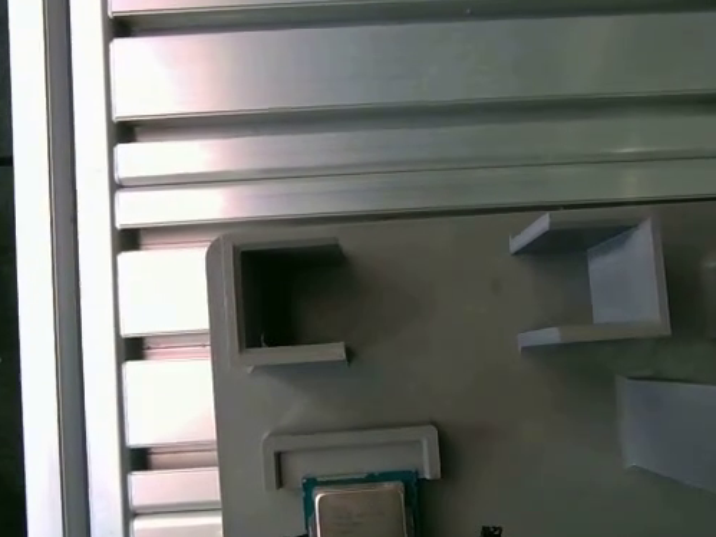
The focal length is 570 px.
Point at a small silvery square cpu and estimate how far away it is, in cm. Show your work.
Position in the image: (362, 517)
Opposite edges: (309, 533), (415, 526)
Size in pixels = √((415 − 309)² + (533 − 526)²) = 106 px
Physical size ≈ 3.4 cm
Distance = focal length × physical size / size in pixels = 570 × 3.4 / 106 = 18.3 cm
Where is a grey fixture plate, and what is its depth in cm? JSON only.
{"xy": [428, 302], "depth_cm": 20.0}
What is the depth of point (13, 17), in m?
0.209
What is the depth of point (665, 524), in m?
0.199
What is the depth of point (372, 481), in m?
0.186
